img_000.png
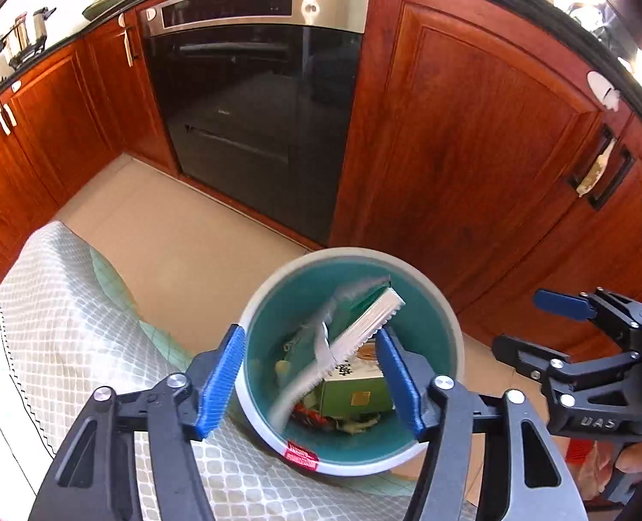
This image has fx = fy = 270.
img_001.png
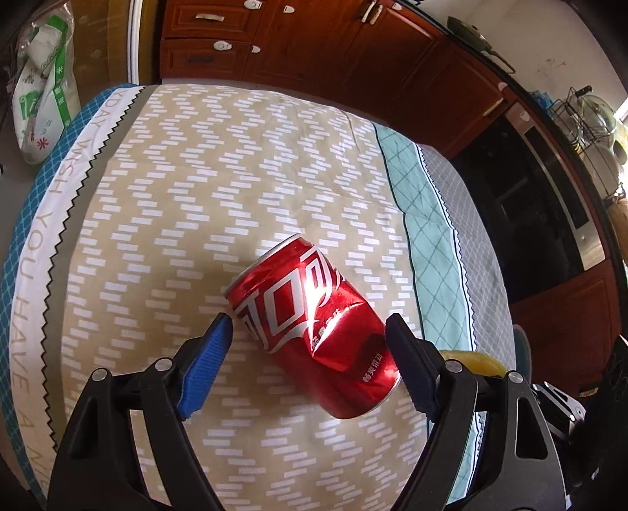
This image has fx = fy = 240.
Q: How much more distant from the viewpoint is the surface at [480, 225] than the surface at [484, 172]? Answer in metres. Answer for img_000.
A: 0.069
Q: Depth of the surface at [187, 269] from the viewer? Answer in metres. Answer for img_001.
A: 0.139
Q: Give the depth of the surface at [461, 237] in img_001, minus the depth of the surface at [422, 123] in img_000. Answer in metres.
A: -0.057
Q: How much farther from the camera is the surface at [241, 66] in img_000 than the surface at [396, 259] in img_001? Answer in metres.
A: 0.169
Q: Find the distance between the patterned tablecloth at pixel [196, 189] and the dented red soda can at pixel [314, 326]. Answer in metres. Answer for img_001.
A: 0.132
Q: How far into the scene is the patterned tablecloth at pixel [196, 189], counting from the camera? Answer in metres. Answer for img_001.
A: 0.162
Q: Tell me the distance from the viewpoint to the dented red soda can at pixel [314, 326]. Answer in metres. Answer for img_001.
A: 0.101
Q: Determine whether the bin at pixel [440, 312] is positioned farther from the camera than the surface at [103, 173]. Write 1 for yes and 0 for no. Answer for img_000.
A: 0
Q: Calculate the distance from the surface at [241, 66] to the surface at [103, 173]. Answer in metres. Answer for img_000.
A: 1.015
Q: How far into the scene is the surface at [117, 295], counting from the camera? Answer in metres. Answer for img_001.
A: 0.115
